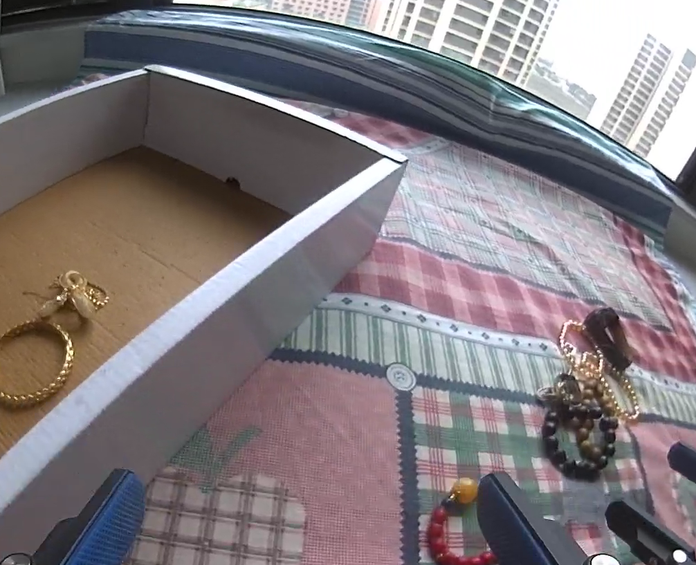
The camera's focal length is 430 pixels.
From where the picture was taken, pixel (x=191, y=252) is about 338 millimeters away.
The distance from the camera to pixel (x=604, y=232) exceeds that to pixel (x=466, y=471) by 420 millimeters.
Measured in 3D, the distance from pixel (x=147, y=413) to pixel (x=394, y=313) is 228 millimeters.
Looking through the camera, pixel (x=488, y=260) is about 463 millimeters away.
